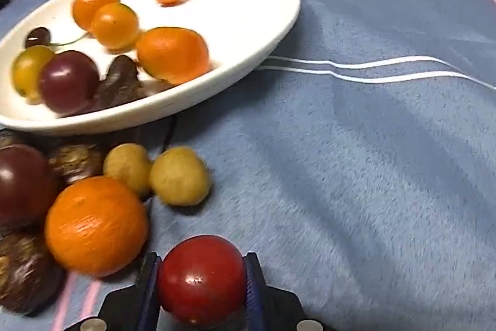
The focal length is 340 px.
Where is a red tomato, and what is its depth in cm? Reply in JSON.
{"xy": [200, 279], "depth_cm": 10.0}
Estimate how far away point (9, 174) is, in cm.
13.0
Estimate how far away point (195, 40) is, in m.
0.179
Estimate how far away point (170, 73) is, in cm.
18.3
